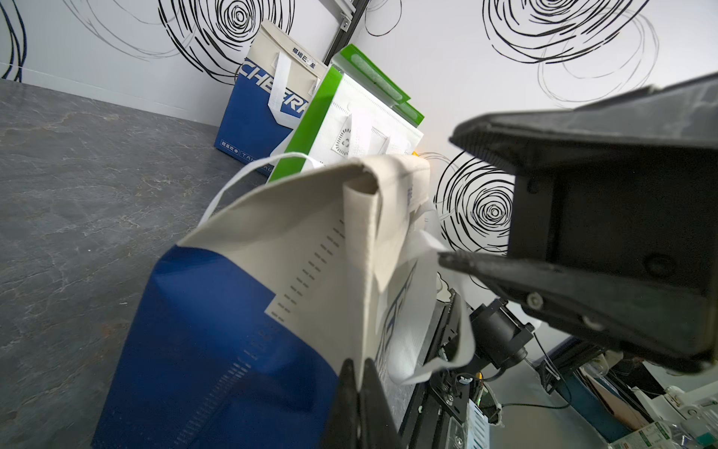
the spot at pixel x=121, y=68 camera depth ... 0.483 m.
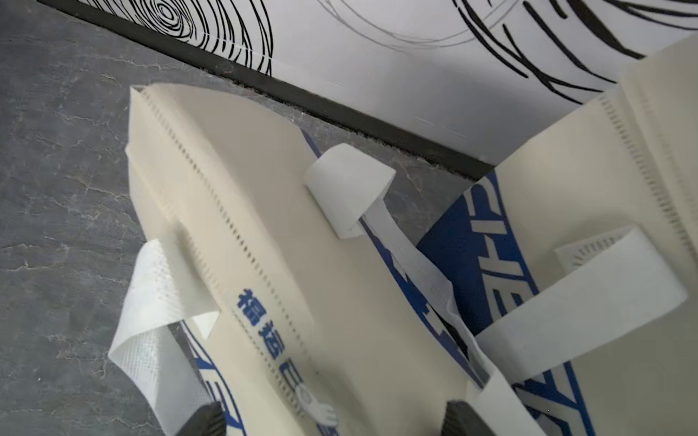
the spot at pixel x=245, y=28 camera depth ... 0.408 m.
